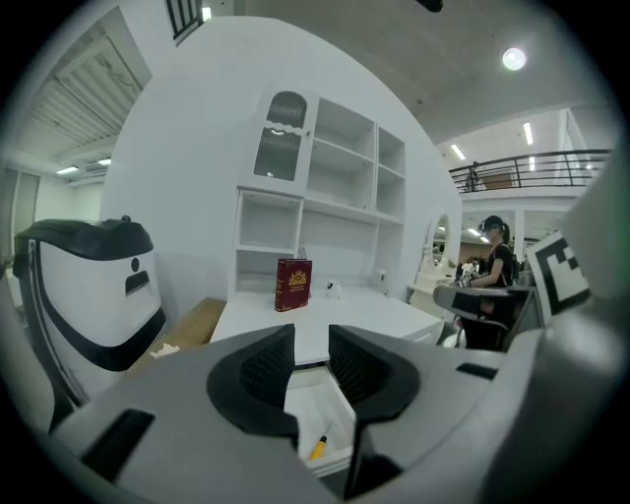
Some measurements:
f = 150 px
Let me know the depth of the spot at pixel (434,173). 55.4 inches
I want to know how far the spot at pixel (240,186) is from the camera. 22.1 inches
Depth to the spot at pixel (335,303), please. 30.4 inches
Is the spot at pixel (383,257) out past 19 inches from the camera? yes
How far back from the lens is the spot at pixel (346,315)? 25.4 inches
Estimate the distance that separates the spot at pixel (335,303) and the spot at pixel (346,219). 23.4 inches
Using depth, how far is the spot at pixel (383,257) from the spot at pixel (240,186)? 40.8 inches
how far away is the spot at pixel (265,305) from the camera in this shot 25.0 inches
